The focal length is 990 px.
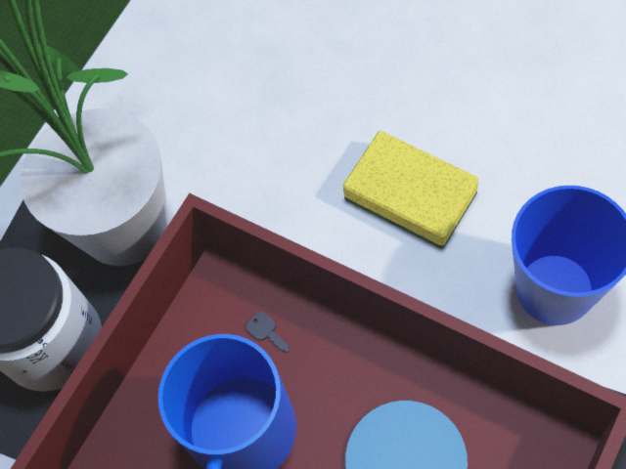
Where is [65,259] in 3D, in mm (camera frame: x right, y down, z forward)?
(-219, 22, 874)

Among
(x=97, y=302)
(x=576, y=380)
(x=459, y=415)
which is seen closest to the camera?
(x=576, y=380)

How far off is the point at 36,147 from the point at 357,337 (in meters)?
0.304

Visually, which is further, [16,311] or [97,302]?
[97,302]

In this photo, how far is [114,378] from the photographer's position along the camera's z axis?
802 millimetres

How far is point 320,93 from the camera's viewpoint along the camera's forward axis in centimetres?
92.3

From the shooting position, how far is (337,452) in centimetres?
77.9

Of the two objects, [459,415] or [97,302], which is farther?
[97,302]

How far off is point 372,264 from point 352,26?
0.815 ft

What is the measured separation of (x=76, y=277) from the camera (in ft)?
2.839

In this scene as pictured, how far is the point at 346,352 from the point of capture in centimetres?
81.2

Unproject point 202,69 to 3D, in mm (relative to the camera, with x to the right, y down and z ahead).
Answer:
(-105, -157, 946)

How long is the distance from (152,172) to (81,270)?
0.456ft

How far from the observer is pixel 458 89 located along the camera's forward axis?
0.911 metres

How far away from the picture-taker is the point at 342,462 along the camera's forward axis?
775 mm

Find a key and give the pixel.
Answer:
(265,330)

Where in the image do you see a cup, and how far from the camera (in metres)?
(567,252), 0.821 metres

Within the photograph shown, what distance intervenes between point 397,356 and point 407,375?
18mm

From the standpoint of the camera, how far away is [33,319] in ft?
2.398
